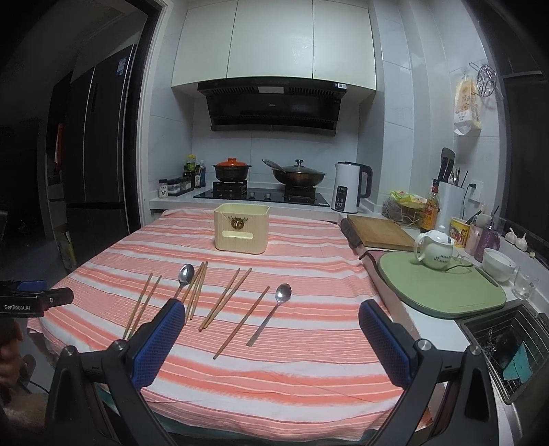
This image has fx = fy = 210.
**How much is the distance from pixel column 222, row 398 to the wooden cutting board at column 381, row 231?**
68.6 centimeters.

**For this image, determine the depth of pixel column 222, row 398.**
21.3 centimeters.

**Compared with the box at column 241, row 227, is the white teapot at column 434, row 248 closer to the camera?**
Yes.

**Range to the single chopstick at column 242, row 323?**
36.9 centimeters.

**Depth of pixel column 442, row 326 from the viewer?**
25.6 centimeters.

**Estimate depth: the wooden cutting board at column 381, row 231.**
67.3 centimeters.

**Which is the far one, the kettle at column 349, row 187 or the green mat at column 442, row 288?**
The kettle.

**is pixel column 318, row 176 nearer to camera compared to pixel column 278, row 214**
No.

